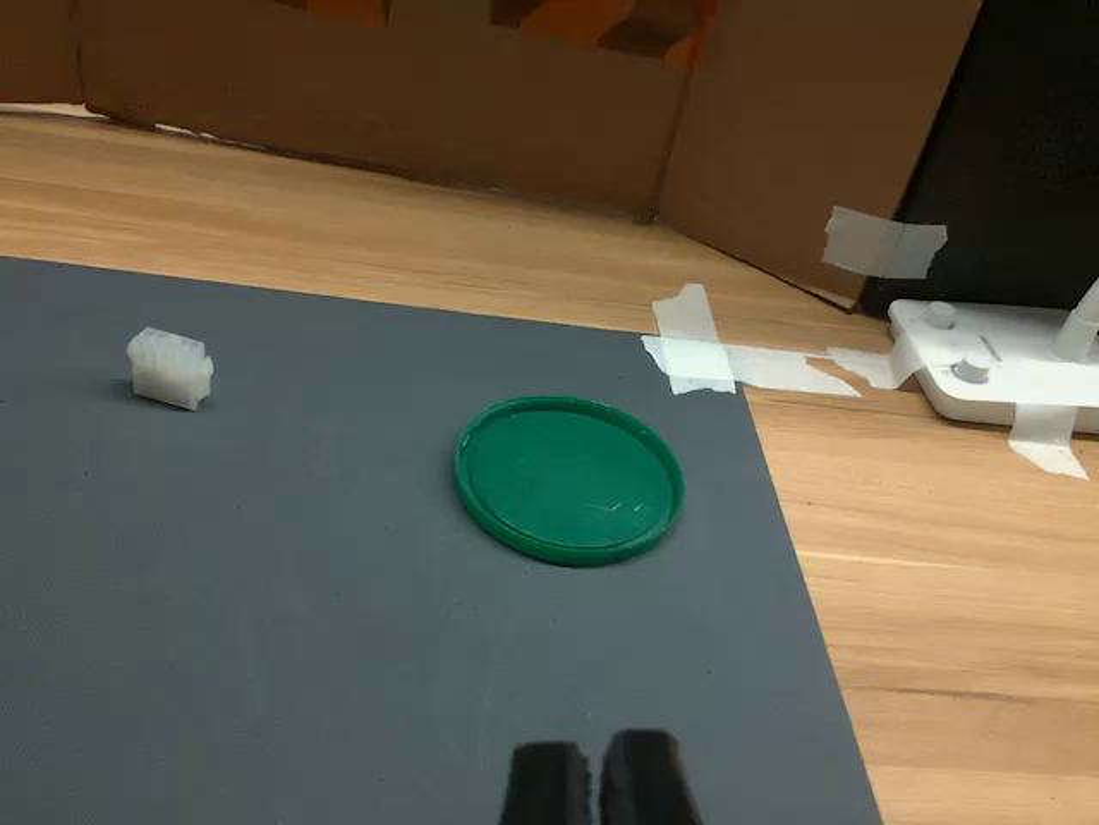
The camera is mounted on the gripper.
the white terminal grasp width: 3.0 cm
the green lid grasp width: 8.9 cm
